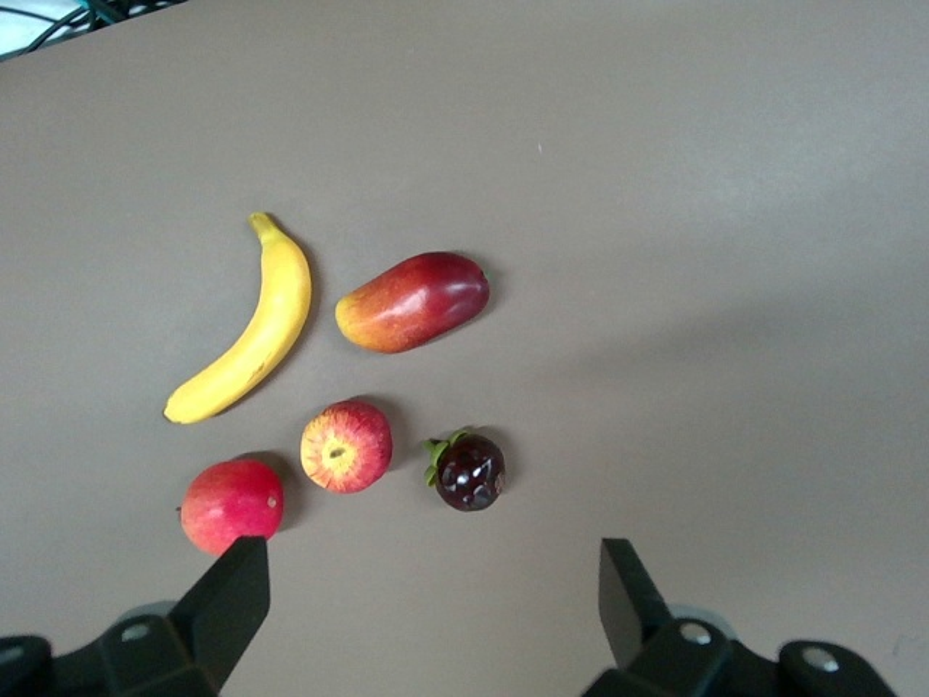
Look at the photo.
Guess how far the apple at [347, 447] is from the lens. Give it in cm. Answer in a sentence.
In this image, the depth of the apple at [347, 447] is roughly 42.8 centimeters.
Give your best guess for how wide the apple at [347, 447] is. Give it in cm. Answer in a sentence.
Measured across, the apple at [347, 447] comes to 6.8 centimeters.
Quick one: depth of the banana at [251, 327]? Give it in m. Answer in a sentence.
From the viewpoint of this photo, the banana at [251, 327] is 0.453 meters away.
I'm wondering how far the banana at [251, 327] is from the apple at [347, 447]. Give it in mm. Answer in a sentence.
The apple at [347, 447] and the banana at [251, 327] are 127 millimeters apart.
